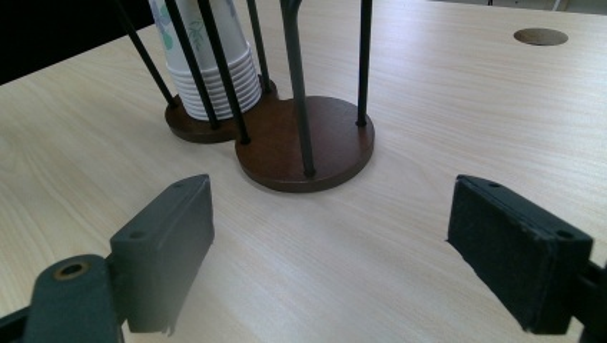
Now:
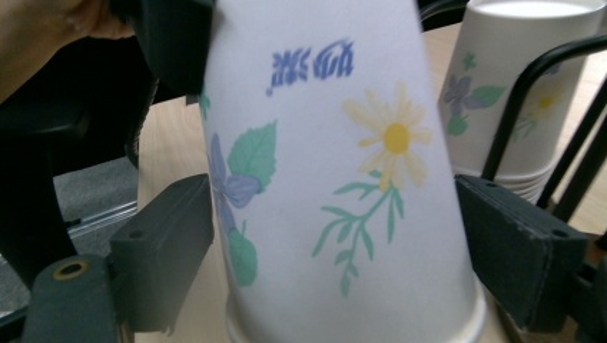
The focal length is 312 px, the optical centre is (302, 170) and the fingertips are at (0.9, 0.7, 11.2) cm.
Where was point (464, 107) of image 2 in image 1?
[163, 25]
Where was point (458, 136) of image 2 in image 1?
[171, 49]
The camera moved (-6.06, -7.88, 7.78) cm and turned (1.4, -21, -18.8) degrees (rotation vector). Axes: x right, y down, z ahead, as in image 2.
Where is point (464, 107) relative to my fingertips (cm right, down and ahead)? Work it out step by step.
Match in image 1: (163, 25)
Lens distortion: small
Without the rotation = (163, 25) rotated by (-1.4, 21, 18.8) degrees = (332, 26)
Parallax in x = 332 - 464 = -132 px
Pixels from centre = 332 - 302 = 30 px
Depth = (focal length * move right - pixels from centre * move ahead) / parallax = (312 * (-6.06) - 30 * 7.78) / (-132) = (-1890.72 - 233.4) / (-132) = -2124.12 / (-132) = 16.1 cm
Right of the camera = (x - centre x) * depth / focal length = (464 - 302) * 16.1 / 312 = 8.4 cm
Down from the camera = (y - centre y) * depth / focal length = (107 - 170) * 16.1 / 312 = -3.3 cm
From the fingertips = (right, down, depth) - fingertips = (8.4, -3.3, 16.1) - (0.9, 0.7, 11.2) = (7.5, -4.0, 4.9) cm
Is that point where the fingertips would close? no
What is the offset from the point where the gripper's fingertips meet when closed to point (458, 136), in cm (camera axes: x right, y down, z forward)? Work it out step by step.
Match in image 1: (171, 49)
Lens distortion: small
Without the rotation = (171, 49) rotated by (-1.4, 21, 18.8) degrees = (332, 49)
Parallax in x = 332 - 458 = -126 px
Pixels from centre = 332 - 302 = 30 px
Depth = (focal length * move right - pixels from centre * move ahead) / parallax = (312 * (-6.06) - 30 * 7.78) / (-126) = (-1890.72 - 233.4) / (-126) = -2124.12 / (-126) = 16.9 cm
Right of the camera = (x - centre x) * depth / focal length = (458 - 302) * 16.9 / 312 = 8.4 cm
Down from the camera = (y - centre y) * depth / focal length = (136 - 170) * 16.9 / 312 = -1.8 cm
From the fingertips = (right, down, depth) - fingertips = (8.4, -1.8, 16.9) - (0.9, 0.7, 11.2) = (7.5, -2.5, 5.7) cm
Is that point where the fingertips would close? no
